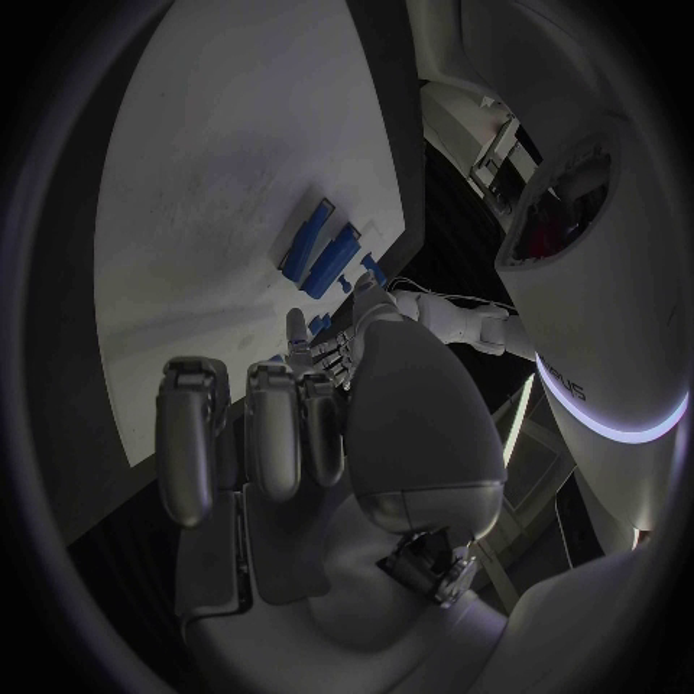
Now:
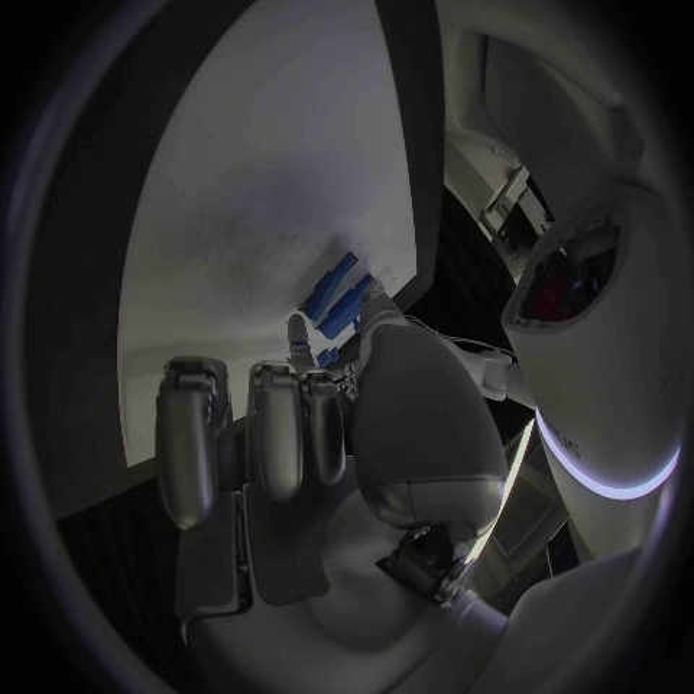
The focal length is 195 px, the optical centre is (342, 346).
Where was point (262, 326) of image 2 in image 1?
[243, 291]
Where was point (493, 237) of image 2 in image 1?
[484, 194]
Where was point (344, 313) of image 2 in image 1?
[328, 268]
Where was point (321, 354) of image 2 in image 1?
[312, 322]
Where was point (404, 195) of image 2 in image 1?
[380, 138]
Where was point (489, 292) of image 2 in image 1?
[482, 249]
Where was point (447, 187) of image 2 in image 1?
[432, 144]
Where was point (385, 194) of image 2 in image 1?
[358, 136]
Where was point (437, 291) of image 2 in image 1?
[429, 252]
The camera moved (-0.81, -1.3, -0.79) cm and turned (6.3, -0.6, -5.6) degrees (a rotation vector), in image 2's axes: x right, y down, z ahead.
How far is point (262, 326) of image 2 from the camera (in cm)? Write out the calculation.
In image 1: (243, 291)
Lens distortion: too large to triangulate
Depth by eye: about 15.5 cm
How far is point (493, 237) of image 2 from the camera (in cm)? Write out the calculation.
In image 1: (484, 194)
Lens distortion: too large to triangulate
Depth by eye: about 103.4 cm
